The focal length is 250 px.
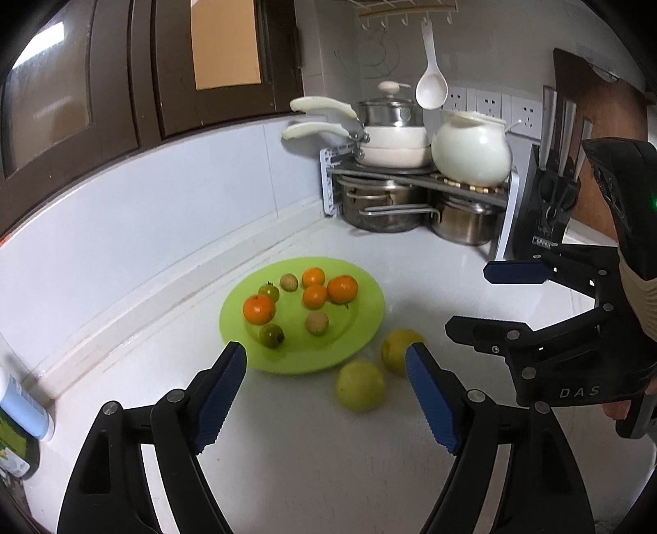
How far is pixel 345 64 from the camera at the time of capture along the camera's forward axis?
0.435 m

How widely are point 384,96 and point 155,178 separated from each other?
46.1cm

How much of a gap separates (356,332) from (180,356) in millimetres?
234

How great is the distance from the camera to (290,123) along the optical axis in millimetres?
441

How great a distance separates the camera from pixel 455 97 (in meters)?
0.416

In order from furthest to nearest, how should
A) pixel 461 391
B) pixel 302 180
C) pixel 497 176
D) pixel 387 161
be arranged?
1. pixel 302 180
2. pixel 387 161
3. pixel 497 176
4. pixel 461 391

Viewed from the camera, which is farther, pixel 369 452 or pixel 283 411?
pixel 283 411

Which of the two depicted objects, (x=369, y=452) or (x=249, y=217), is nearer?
(x=369, y=452)

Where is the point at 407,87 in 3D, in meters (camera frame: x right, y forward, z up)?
(0.170, 0.397, 0.399)

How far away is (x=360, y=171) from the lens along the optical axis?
0.463 meters

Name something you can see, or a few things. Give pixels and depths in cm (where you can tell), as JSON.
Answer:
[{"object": "pot rack", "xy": [411, 177], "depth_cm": 42.1}, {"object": "ladle", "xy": [431, 88], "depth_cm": 36.5}, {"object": "knife block", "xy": [552, 214]}, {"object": "white kettle", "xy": [472, 150], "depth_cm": 31.4}, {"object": "lime-green plate", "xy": [361, 321], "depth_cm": 30.4}]

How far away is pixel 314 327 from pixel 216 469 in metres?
0.195

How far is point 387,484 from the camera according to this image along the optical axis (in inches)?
6.19

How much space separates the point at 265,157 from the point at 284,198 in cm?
10.2

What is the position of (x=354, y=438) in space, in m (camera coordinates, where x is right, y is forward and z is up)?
(0.027, 0.199, -0.147)

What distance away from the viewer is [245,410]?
8.98 inches

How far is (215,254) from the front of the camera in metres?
0.414

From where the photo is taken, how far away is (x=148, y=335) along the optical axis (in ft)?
1.047
